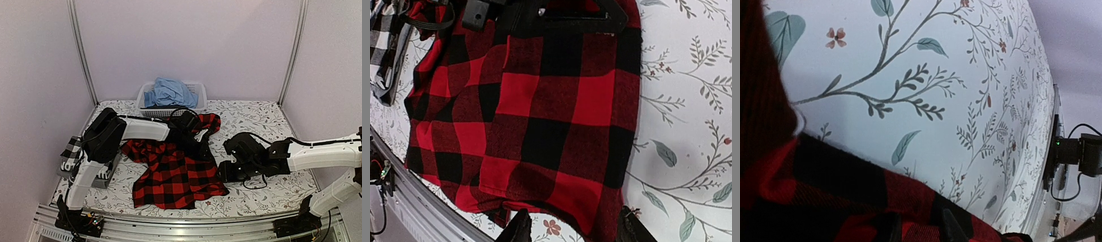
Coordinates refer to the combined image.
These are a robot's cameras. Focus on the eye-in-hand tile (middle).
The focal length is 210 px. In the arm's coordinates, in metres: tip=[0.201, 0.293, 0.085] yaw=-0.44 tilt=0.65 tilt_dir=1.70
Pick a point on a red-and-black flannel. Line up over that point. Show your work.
Red-and-black flannel: pixel (551, 102)
Spot straight below the gripper: (603, 186)
Offset right in the image ≈ -0.046 m
Offset up in the image ≈ 0.065 m
Image right, in the arm's axes = (cos(yaw), sin(yaw)) = (cos(-0.44), sin(-0.44)) = (0.905, -0.426)
Image up, in the arm's axes = (-sin(yaw), cos(yaw)) = (0.426, 0.905)
Move = offset right × image right + offset up × image up = -0.046 × (0.905, -0.426) + 0.065 × (0.426, 0.905) = (-0.014, 0.078) m
New position = tip + move = (0.201, 0.293) + (-0.014, 0.078) = (0.187, 0.371) m
Distance to move = √((-0.014)² + 0.078²) = 0.079 m
Lined up already (within 0.02 m)? 0.079 ≥ 0.02, so no
